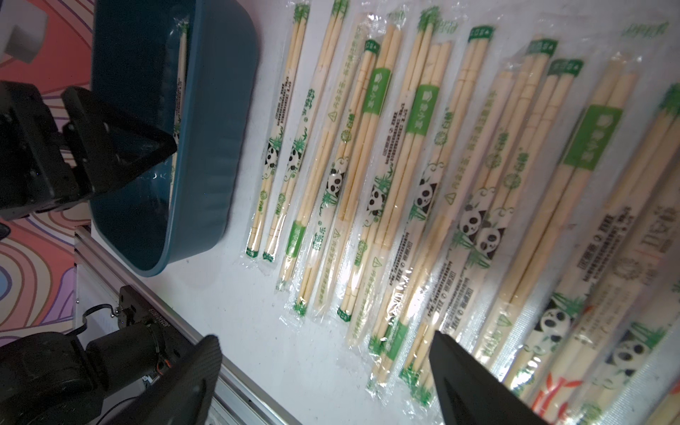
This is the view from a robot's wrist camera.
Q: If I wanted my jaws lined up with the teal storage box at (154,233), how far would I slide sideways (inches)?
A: 8 inches to the left or so.
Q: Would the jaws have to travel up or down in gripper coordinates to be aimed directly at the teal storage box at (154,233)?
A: Move down.
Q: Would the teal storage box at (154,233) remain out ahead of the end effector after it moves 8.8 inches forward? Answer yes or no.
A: No
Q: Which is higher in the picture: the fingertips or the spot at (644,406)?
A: In the picture, the fingertips appear higher than the spot at (644,406).
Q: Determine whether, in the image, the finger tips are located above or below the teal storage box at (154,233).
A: The finger tips appear below the teal storage box at (154,233) in the image.
